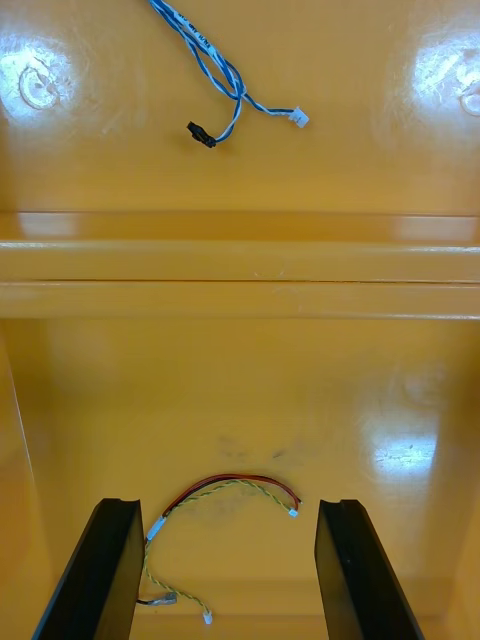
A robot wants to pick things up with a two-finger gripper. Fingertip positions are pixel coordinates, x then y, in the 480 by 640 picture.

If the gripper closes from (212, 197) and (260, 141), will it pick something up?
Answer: No

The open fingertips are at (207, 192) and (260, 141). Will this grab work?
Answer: No

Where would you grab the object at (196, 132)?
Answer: [[186, 161], [219, 111]]

